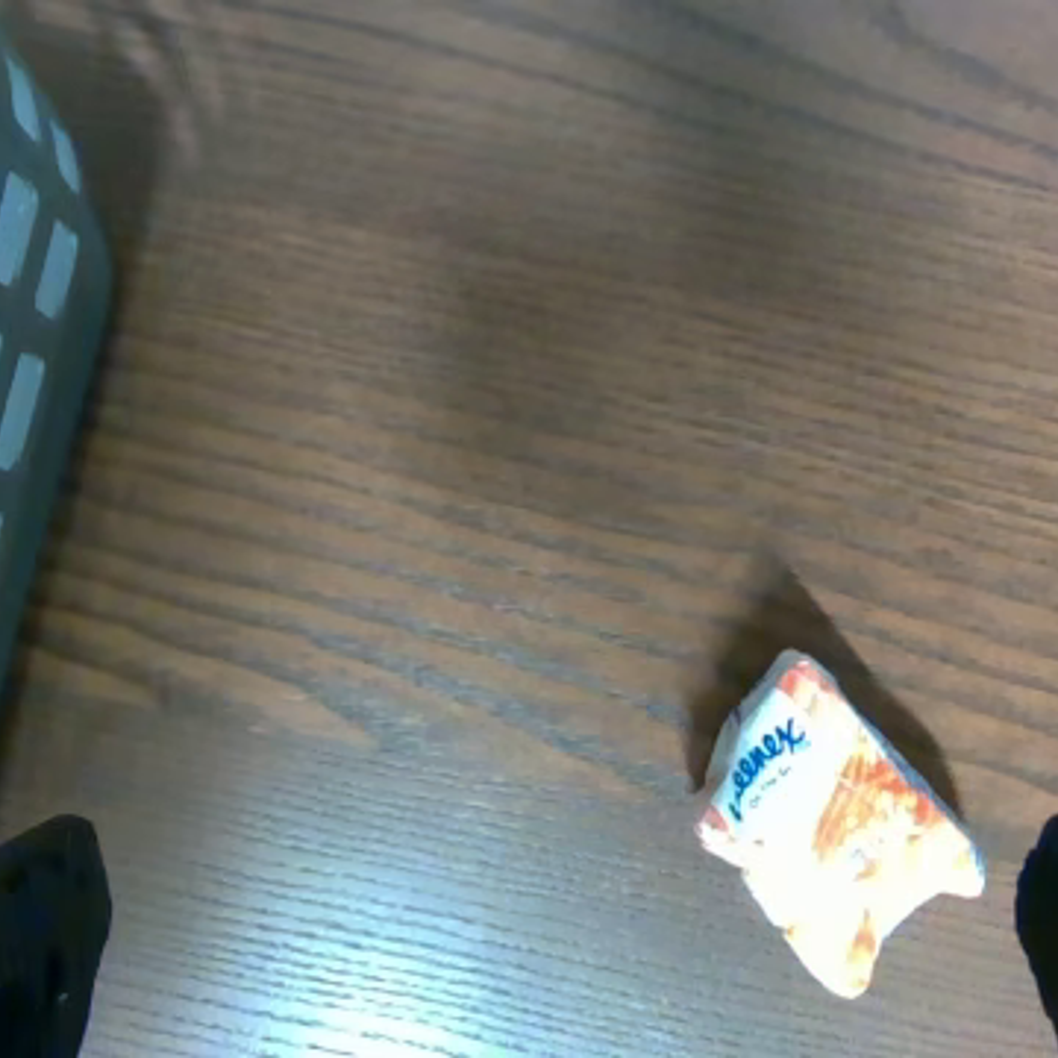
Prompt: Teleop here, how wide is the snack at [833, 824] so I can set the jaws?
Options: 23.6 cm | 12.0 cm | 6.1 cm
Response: 6.1 cm

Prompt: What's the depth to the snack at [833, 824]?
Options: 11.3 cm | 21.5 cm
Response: 21.5 cm

